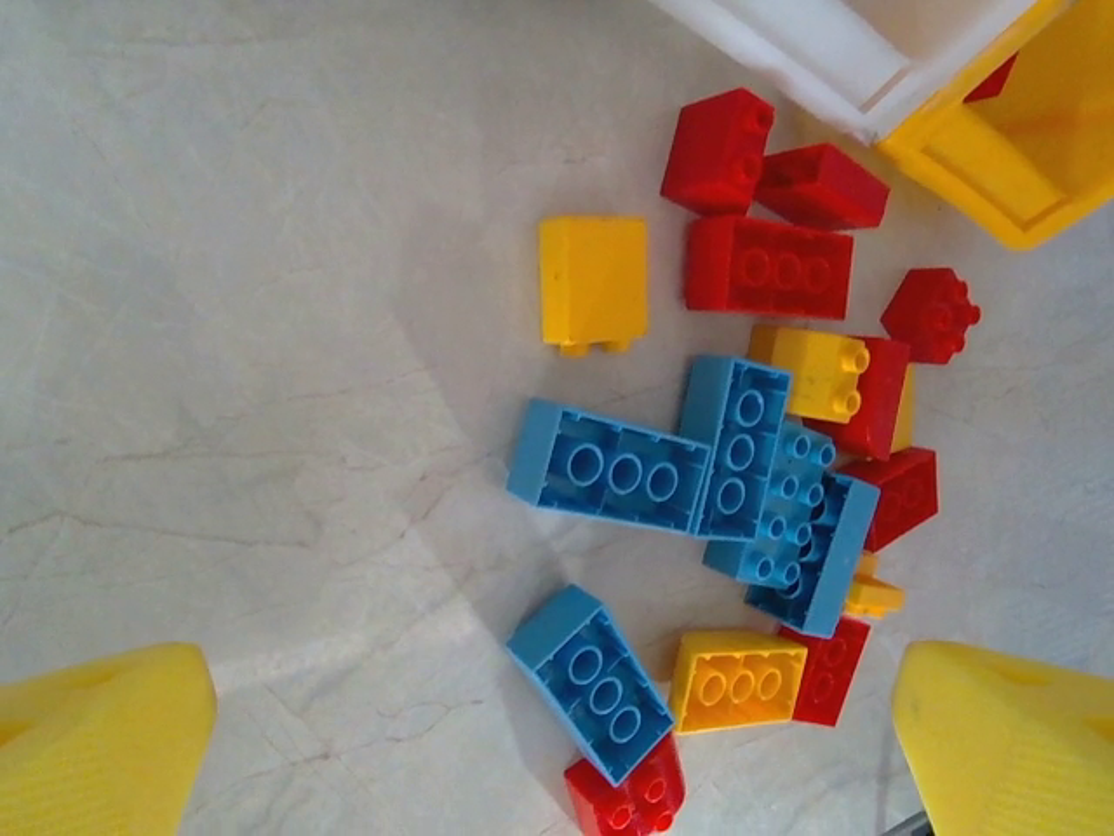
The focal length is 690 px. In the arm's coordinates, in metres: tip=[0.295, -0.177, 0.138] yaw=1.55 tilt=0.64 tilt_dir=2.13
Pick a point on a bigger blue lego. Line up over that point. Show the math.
Bigger blue lego: at (570, 648)
Going straight down, the gripper lands at: (327, 501)
Error right in the picture ≈ 0.069 m
Error up in the picture ≈ -0.055 m
Picture right, in the arm's axes = (cos(yaw), sin(yaw)) = (cos(1.55), sin(1.55)) = (0.021, 1.000)
Picture up, in the arm's axes = (-sin(yaw), cos(yaw)) = (-1.000, 0.021)
Move = error right × picture right + error up × picture up = 0.069 × (0.021, 1.000) + (-0.055) × (-1.000, 0.021) = (0.056, 0.068) m
New position = tip + move = (0.295, -0.177) + (0.056, 0.068) = (0.351, -0.109) m
Length of the move = √(0.056² + 0.068²) = 0.088 m
Lined up before moving (within 0.02 m)? 0.088 ≥ 0.02, so no
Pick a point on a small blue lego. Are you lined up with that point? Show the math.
Small blue lego: at (733, 410)
Going straight down, the gripper lands at: (327, 501)
Error right in the picture ≈ 0.134 m
Error up in the picture ≈ 0.020 m
Picture right, in the arm's axes = (cos(yaw), sin(yaw)) = (cos(1.55), sin(1.55)) = (0.021, 1.000)
Picture up, in the arm's axes = (-sin(yaw), cos(yaw)) = (-1.000, 0.021)
Move = error right × picture right + error up × picture up = 0.134 × (0.021, 1.000) + 0.020 × (-1.000, 0.021) = (-0.017, 0.134) m
New position = tip + move = (0.295, -0.177) + (-0.017, 0.134) = (0.278, -0.043) m
Length of the move = √((-0.017)² + 0.134²) = 0.135 m
Lined up (within 0.02 m)? 0.135 ≥ 0.02, so no
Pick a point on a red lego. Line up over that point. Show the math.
Red lego: at (714, 169)
Going straight down, the gripper lands at: (327, 501)
Error right in the picture ≈ 0.116 m
Error up in the picture ≈ 0.097 m
Picture right, in the arm's axes = (cos(yaw), sin(yaw)) = (cos(1.55), sin(1.55)) = (0.021, 1.000)
Picture up, in the arm's axes = (-sin(yaw), cos(yaw)) = (-1.000, 0.021)
Move = error right × picture right + error up × picture up = 0.116 × (0.021, 1.000) + 0.097 × (-1.000, 0.021) = (-0.095, 0.118) m
New position = tip + move = (0.295, -0.177) + (-0.095, 0.118) = (0.200, -0.059) m
Length of the move = √((-0.095)² + 0.118²) = 0.151 m
Lined up before moving (within 0.02 m)? 0.151 ≥ 0.02, so no
